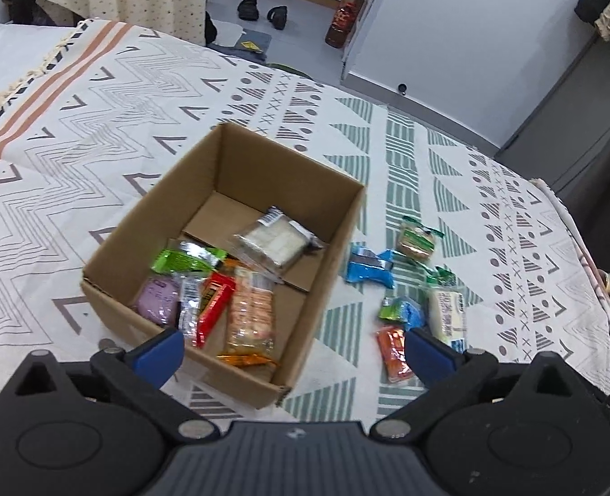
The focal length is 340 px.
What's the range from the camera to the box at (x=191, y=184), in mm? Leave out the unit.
299

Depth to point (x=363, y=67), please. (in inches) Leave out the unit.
55.4

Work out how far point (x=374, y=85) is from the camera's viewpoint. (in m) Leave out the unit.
1.436

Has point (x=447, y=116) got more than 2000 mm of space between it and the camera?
Nope.

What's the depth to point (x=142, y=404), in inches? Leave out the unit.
2.5

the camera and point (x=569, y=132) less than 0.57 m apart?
Nope.

